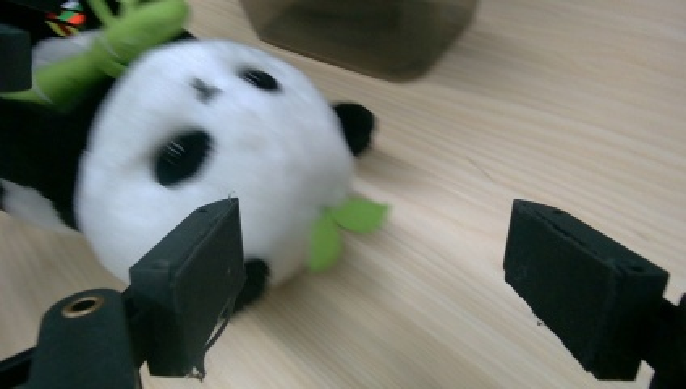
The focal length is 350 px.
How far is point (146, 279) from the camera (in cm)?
6.2
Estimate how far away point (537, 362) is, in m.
0.162
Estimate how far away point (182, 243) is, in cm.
7.1
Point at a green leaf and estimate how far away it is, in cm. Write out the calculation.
Position in the image: (324, 239)
Endpoints: (311, 242), (340, 242)
Span in pixels = 340 - 311 = 29 px
Physical span ~ 1.4 cm
Distance from the camera = focal length * physical span / span in pixels = 350 * 1.4 / 29 = 16.9 cm
